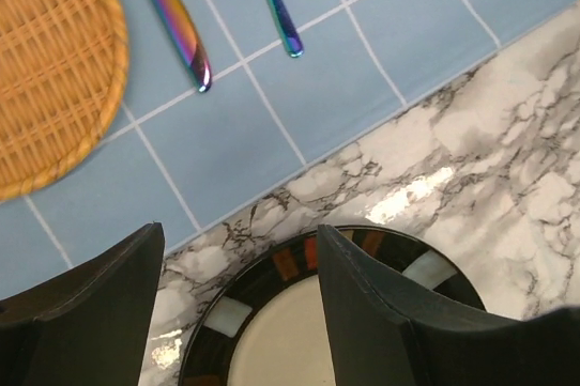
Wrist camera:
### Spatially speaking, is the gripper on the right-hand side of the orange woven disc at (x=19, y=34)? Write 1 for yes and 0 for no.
1

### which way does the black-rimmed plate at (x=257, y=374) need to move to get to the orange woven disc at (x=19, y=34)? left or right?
left

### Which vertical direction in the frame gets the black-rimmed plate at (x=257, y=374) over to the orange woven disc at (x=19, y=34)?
up

